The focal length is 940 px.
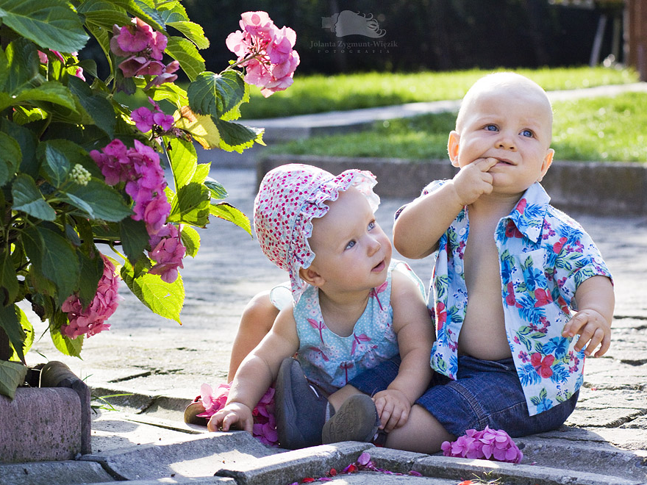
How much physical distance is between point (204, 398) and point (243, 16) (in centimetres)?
96

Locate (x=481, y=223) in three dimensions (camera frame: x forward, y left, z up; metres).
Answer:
(2.43, -0.41, 0.05)

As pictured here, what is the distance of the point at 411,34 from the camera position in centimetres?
2048

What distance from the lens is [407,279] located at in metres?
2.52

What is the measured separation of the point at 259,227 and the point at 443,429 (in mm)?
698

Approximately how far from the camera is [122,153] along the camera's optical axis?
182 centimetres

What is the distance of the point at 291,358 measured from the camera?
232cm

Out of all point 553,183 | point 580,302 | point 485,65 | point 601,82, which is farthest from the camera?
point 485,65

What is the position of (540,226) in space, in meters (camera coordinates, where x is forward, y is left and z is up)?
(2.32, -0.53, 0.04)

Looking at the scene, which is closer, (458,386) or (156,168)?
(156,168)

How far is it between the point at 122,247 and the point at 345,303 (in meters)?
0.76

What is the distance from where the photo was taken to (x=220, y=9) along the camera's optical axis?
18675 mm

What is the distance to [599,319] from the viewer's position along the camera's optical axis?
205 centimetres

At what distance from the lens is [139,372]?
290 centimetres

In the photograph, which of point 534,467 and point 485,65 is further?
point 485,65

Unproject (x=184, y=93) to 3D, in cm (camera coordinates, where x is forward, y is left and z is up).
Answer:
(211, 31, 33)

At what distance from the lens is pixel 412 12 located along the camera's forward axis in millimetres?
20137

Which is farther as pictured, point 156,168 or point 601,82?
point 601,82

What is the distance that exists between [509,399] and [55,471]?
1.08 meters

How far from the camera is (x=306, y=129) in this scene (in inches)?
397

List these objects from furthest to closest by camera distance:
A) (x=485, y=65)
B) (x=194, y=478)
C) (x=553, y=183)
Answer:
1. (x=485, y=65)
2. (x=553, y=183)
3. (x=194, y=478)

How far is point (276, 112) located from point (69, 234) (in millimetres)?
9928

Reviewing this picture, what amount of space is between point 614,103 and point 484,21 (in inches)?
491
